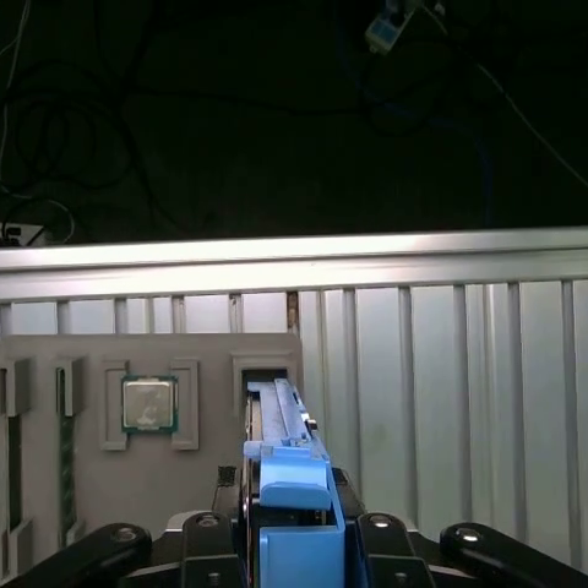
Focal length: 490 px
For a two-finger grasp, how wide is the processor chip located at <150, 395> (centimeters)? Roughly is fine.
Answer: 3 cm
